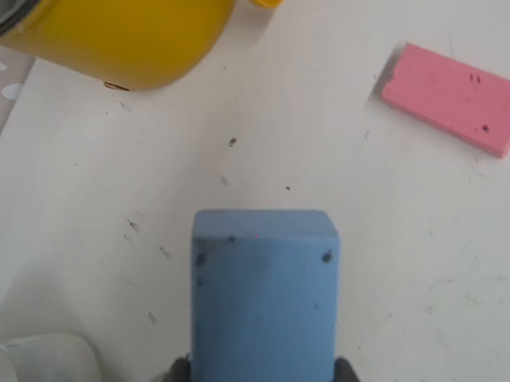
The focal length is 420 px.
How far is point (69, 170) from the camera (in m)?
0.352
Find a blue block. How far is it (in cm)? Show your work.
Location: (264, 255)
Edges: (191, 364), (333, 364)
Span in pixels = 333 − 191 = 142 px
Real span ≈ 2.7 cm
Distance = focal length × real span / span in pixels = 420 × 2.7 / 142 = 8.0 cm
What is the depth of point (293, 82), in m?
0.254
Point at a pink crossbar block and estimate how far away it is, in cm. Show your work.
Location: (463, 100)
Edges: (442, 129), (472, 67)
Span in pixels = √((472 − 442)² + (129 − 67)²) = 69 px
Real span ≈ 2.9 cm
Distance = focal length × real span / span in pixels = 420 × 2.9 / 69 = 17.7 cm
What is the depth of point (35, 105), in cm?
40.0
